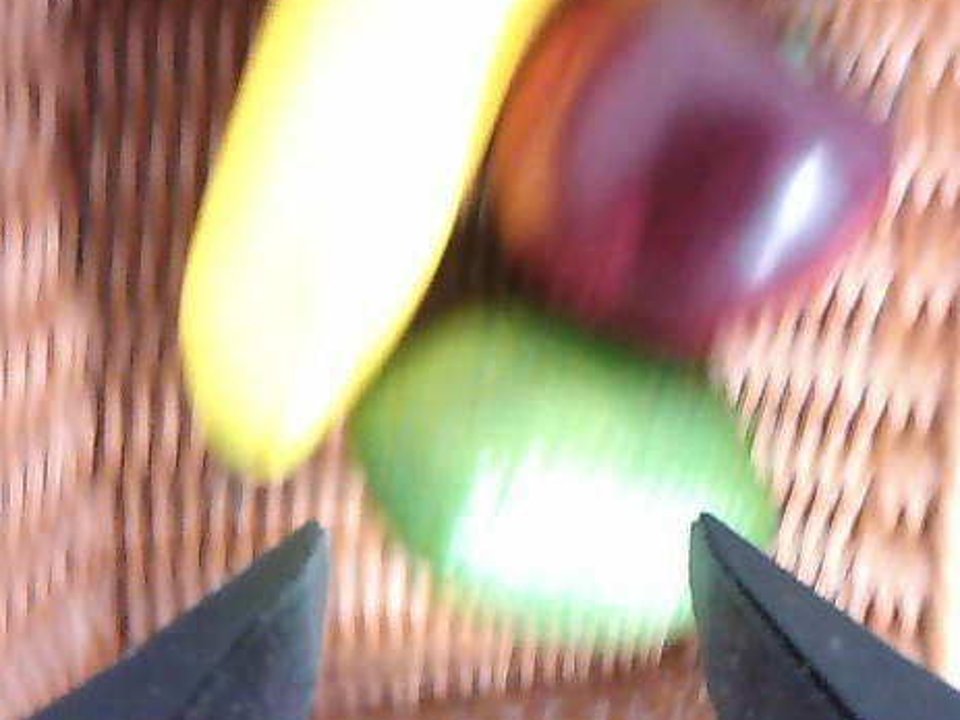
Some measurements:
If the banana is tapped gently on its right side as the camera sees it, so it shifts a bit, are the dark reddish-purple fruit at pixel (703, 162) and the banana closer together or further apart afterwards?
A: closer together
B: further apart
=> B
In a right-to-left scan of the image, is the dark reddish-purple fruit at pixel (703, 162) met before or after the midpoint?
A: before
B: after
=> A
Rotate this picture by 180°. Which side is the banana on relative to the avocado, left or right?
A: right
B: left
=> A
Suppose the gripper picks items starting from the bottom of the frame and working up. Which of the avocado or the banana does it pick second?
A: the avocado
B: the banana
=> B
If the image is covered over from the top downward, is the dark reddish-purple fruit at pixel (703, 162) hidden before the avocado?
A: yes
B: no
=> A
